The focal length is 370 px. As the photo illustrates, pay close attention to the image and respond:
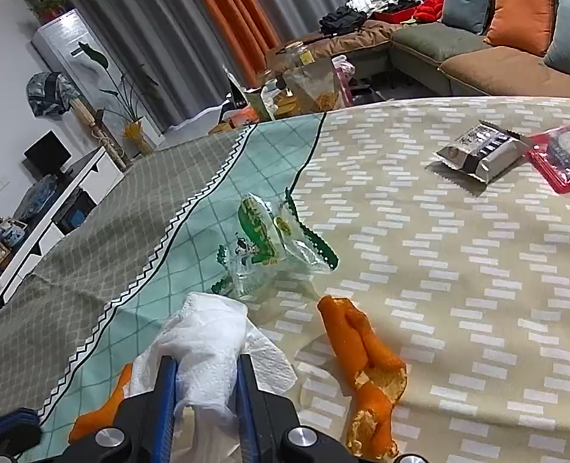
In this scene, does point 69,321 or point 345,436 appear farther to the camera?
point 69,321

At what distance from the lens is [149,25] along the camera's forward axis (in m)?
3.042

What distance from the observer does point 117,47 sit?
3090mm

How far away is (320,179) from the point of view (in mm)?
284

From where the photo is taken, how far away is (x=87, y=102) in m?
2.883

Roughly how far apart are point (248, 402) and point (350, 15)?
2.895 metres

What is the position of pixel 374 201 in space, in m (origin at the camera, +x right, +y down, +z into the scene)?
(0.060, -0.020, 0.239)

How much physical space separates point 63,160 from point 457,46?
9.242 feet

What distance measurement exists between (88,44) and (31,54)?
0.577 meters

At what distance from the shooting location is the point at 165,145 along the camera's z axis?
3320mm

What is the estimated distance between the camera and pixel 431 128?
27.4cm

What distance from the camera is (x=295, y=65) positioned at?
5.664 ft

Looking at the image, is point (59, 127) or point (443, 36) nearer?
point (443, 36)

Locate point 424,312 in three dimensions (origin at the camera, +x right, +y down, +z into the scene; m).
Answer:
(0.067, 0.036, 0.163)

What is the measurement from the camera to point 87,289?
0.283 meters

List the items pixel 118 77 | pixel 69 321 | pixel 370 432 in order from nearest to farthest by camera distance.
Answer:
pixel 370 432 → pixel 69 321 → pixel 118 77

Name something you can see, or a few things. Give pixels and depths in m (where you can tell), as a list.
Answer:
- crumpled white tissue (208, 340): 0.111 m
- tablecloth (508, 340): 0.133 m
- grey foil snack packet (481, 151): 0.219 m
- clear wrapper (271, 244)

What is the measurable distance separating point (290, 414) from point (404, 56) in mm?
2203
